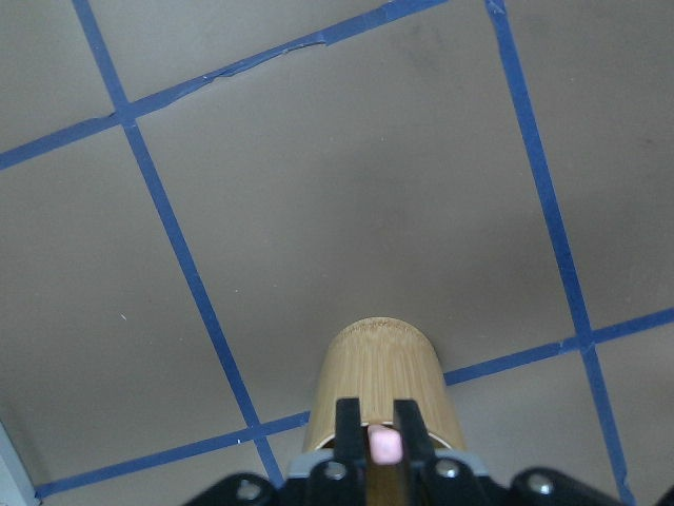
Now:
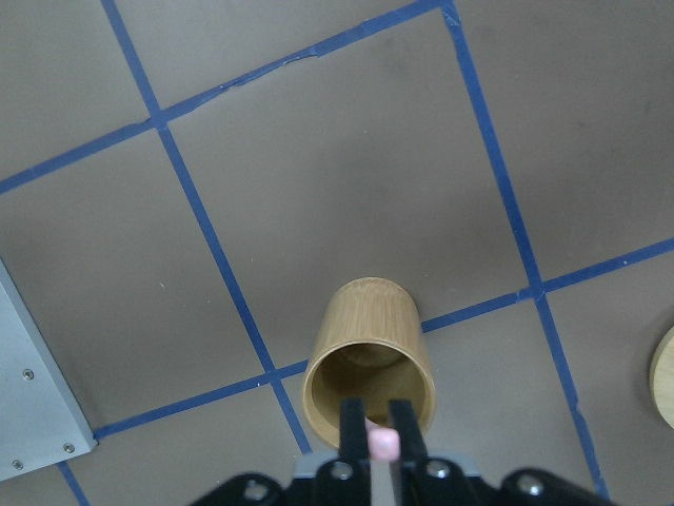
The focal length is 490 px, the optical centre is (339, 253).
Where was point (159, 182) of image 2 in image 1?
[124, 192]
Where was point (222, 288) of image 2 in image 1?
[198, 324]
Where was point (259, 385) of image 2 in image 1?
[240, 442]
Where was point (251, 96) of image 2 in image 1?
[241, 90]
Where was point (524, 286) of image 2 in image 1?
[570, 335]
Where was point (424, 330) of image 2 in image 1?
[446, 384]
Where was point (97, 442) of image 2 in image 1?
[40, 501]
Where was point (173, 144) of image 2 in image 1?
[143, 146]
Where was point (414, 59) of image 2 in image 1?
[447, 52]
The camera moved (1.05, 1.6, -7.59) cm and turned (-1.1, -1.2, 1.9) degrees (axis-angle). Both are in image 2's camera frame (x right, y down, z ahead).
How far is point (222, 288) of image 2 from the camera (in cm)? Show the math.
Match in image 1: (198, 324)
Lens distortion: small
With the camera's turn undone = (198, 324) rotated by (1.1, 1.2, -1.9) degrees = (212, 318)
Disparity in y = 318 − 288 = 30 px
Pixels from centre = 318 − 253 = 65 px
Depth = (focal length × move down − pixels from centre × move ahead) / disparity = (490 × 1.6 − 65 × (-7.59)) / 30 = (784 − (-493.35)) / 30 = 1277.35 / 30 = 42.6 cm
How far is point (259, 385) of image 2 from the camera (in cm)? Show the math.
Match in image 1: (240, 442)
Lens distortion: small
With the camera's turn undone = (240, 442) rotated by (1.1, 1.2, -1.9) degrees = (257, 434)
Disparity in y = 434 − 385 = 49 px
Pixels from centre = 434 − 253 = 181 px
Depth = (focal length × move down − pixels from centre × move ahead) / disparity = (490 × 1.6 − 181 × (-7.59)) / 49 = (784 − (-1373.79)) / 49 = 2157.79 / 49 = 44.0 cm
